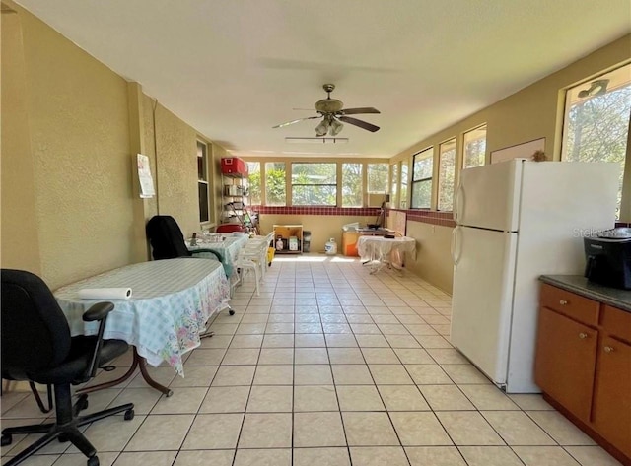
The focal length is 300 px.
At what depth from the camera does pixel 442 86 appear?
2982mm

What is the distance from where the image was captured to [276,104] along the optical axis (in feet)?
11.7

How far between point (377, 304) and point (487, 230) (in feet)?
6.46

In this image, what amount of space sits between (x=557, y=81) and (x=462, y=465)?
10.2 feet

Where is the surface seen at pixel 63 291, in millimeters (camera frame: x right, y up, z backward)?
(-1657, -383, -1948)

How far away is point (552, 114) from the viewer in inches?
106

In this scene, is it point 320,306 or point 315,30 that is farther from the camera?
point 320,306

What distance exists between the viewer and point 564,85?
2.56 metres

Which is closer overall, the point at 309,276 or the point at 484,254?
the point at 484,254

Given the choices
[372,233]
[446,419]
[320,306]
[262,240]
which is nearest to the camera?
[446,419]

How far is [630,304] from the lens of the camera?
4.81 feet

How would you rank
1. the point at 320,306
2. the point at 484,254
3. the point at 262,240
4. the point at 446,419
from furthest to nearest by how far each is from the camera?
the point at 262,240 > the point at 320,306 > the point at 484,254 > the point at 446,419

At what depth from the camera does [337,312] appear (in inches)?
142

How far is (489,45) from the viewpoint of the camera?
7.21 feet

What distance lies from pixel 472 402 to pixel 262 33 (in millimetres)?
2921

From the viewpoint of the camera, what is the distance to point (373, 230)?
7023mm

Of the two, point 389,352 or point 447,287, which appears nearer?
point 389,352

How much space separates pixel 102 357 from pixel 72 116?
187cm

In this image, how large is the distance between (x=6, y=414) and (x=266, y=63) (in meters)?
3.06

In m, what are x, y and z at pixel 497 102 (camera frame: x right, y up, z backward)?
(2.11, 1.51, -3.43)

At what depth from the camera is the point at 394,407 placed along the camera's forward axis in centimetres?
194

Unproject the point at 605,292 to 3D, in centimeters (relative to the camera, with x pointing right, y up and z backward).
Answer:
(162, -33, -166)

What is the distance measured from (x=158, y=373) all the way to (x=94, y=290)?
3.22 feet
